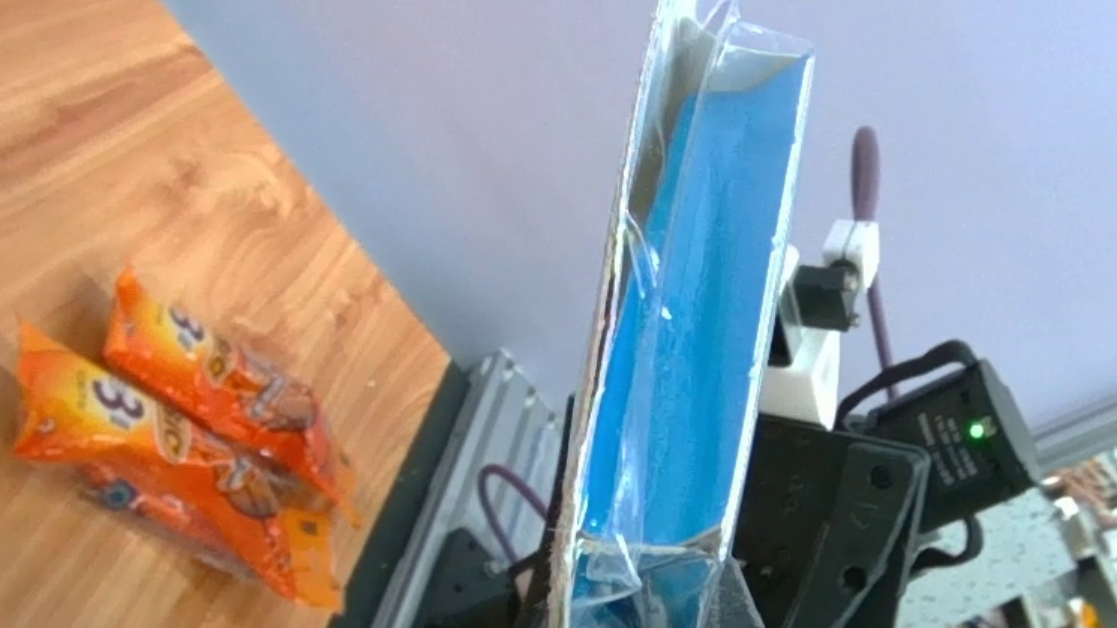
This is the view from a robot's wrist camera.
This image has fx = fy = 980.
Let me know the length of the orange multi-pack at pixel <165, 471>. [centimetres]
15.9 cm
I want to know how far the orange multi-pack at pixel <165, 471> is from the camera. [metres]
0.399 m
